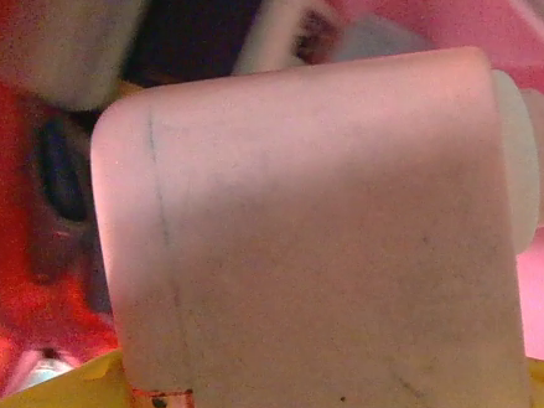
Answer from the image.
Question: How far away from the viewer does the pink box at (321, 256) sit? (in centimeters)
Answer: Approx. 6.5 cm.

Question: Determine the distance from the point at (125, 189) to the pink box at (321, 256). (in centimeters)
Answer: Approx. 2.8 cm.

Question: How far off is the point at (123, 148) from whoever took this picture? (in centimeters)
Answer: Approx. 6.7 cm.

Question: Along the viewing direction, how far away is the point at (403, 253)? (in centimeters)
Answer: Approx. 6.4 cm.

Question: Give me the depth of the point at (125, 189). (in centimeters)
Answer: Approx. 6.7 cm.

